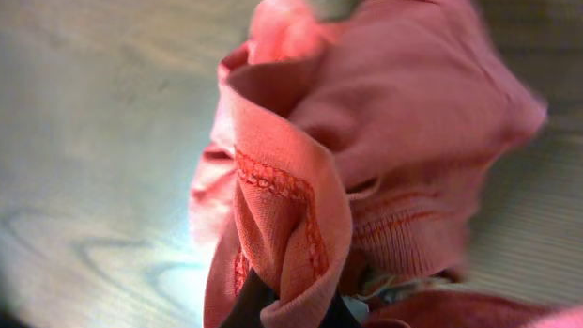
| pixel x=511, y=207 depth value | 22 centimetres. |
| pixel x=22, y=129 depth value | 32 centimetres. |
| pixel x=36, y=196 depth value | 34 centimetres. |
